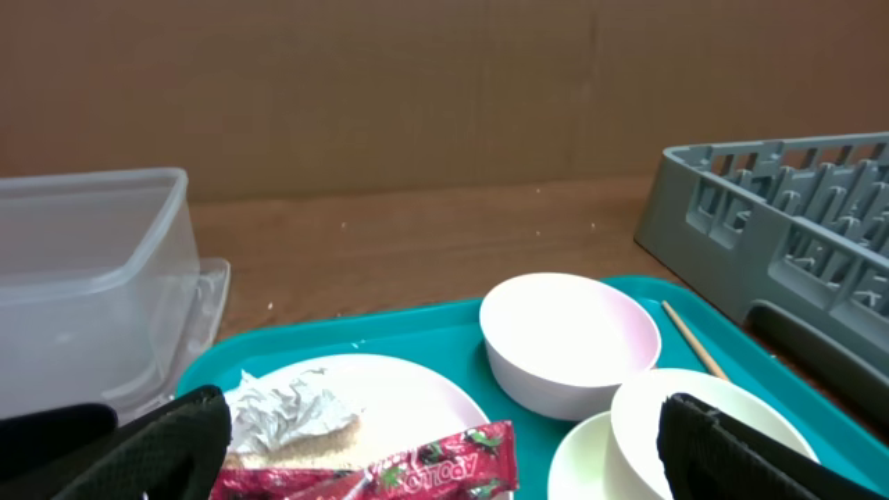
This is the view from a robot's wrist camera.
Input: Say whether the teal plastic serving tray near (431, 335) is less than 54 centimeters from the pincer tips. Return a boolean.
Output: True
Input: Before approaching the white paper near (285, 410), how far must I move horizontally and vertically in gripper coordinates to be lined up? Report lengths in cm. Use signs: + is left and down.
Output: 9, 11
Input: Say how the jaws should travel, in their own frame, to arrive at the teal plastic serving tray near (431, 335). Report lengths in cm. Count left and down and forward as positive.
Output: 1, 15, 23
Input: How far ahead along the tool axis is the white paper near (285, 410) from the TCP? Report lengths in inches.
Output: 4
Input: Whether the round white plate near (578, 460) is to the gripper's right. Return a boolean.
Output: True
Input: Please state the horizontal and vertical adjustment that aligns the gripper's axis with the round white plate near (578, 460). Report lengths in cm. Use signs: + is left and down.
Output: -7, 13
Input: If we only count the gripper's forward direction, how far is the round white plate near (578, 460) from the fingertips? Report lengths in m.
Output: 0.09
